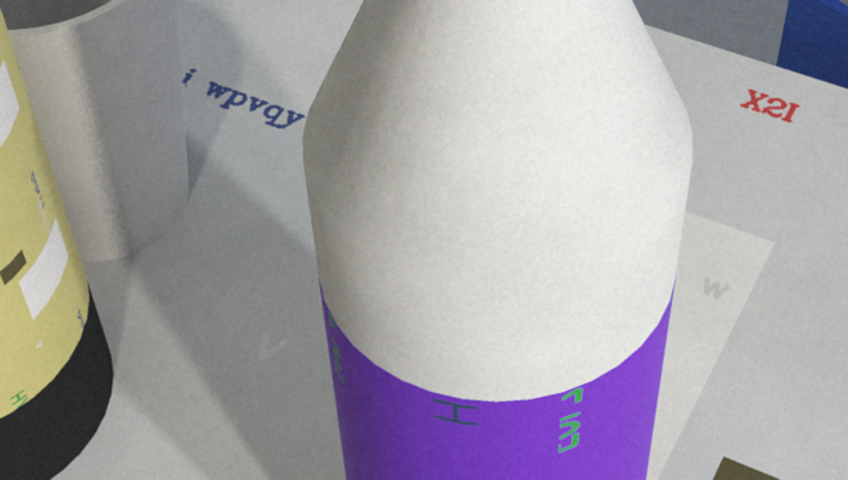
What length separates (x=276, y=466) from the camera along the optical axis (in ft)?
1.556

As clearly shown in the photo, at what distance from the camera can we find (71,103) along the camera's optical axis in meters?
0.460

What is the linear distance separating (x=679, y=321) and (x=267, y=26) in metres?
0.204

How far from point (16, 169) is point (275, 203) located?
15.4 centimetres

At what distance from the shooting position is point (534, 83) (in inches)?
10.33

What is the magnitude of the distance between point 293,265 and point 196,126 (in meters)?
0.077

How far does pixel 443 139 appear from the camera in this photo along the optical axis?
268 millimetres

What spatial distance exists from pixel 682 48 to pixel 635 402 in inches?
11.06

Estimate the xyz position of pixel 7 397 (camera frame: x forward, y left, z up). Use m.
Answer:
(0.437, 0.117, -0.044)

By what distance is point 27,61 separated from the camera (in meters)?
0.441

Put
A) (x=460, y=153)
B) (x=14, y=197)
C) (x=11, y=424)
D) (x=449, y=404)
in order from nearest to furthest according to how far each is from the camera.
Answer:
(x=460, y=153) → (x=449, y=404) → (x=14, y=197) → (x=11, y=424)

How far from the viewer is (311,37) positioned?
596mm

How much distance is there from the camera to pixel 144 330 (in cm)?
50.9

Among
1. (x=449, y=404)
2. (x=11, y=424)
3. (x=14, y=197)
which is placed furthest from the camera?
(x=11, y=424)

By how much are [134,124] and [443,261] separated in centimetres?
22.6

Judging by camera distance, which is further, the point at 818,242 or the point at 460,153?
the point at 818,242

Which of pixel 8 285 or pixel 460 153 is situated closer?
pixel 460 153

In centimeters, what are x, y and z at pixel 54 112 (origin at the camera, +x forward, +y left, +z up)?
(46.1, 10.9, 3.8)

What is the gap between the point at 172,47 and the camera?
48.1cm

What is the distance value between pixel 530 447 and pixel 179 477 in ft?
0.598

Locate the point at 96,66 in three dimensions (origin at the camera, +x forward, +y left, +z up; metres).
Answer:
(0.451, 0.095, 0.050)

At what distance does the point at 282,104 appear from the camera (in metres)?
0.574
